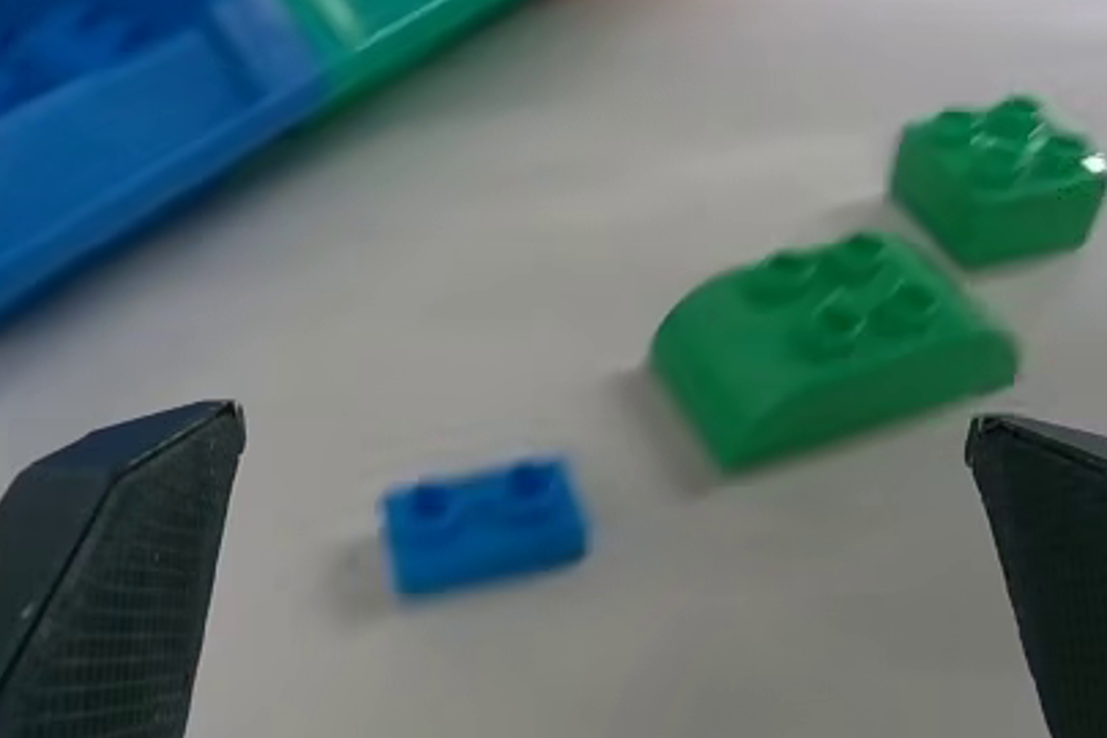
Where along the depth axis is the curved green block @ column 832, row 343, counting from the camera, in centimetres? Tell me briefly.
Along the camera's viewing axis, the curved green block @ column 832, row 343 is 18.2 cm out.

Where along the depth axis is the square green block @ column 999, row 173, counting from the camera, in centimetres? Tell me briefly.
Along the camera's viewing axis, the square green block @ column 999, row 173 is 22.1 cm out.

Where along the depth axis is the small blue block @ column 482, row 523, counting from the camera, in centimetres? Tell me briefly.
Along the camera's viewing axis, the small blue block @ column 482, row 523 is 17.1 cm out.

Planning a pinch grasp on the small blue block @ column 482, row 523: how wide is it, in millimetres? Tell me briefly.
The true width of the small blue block @ column 482, row 523 is 18 mm.

